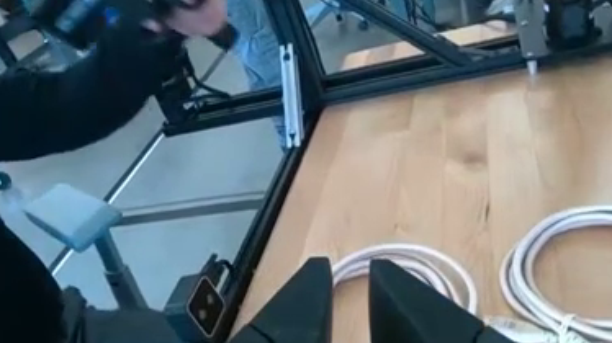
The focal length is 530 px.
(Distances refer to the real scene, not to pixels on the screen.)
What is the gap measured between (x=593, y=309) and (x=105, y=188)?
2.724 m

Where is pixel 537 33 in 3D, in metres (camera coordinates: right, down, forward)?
(0.308, -0.183, 0.712)

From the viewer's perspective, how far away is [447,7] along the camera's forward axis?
108.99 inches

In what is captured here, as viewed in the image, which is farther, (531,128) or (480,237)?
(531,128)

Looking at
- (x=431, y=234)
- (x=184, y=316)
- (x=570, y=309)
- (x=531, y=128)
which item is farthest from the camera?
(x=531, y=128)

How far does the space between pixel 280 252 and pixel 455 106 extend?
0.305m

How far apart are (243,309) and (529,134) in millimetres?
360

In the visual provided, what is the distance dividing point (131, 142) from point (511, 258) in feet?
9.952

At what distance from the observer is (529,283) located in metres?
0.415

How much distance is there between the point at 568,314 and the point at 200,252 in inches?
71.74

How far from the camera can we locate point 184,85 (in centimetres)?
89.6

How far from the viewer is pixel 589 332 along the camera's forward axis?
13.89 inches

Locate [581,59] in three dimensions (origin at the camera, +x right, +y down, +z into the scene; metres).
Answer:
(0.352, -0.143, 0.682)

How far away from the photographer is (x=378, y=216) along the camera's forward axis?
557mm

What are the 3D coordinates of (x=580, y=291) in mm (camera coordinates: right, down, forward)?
(207, 91, 398)

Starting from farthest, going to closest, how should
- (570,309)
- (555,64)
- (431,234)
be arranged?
(555,64), (431,234), (570,309)

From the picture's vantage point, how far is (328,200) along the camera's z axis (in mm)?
612

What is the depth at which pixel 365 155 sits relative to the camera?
0.666 m

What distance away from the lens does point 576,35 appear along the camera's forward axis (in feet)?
2.228

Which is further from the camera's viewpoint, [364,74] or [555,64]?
[364,74]

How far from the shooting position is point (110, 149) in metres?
3.244

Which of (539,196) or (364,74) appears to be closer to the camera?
(539,196)

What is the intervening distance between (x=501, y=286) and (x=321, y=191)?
25.7cm
